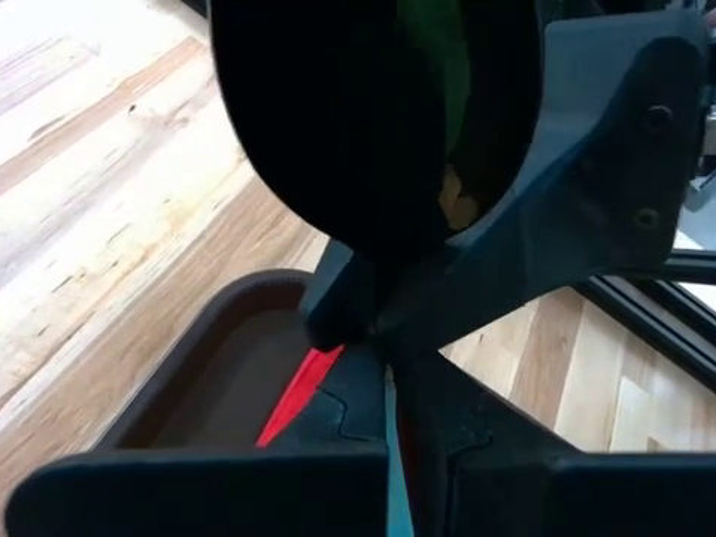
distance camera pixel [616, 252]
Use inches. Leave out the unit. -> 4.6
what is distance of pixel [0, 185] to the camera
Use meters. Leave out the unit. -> 0.288
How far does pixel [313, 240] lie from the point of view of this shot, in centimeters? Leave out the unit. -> 35.8
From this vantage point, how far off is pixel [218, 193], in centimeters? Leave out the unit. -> 34.6
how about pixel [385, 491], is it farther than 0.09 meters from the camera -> No
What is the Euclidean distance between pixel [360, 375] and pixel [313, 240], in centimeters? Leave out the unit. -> 28.1
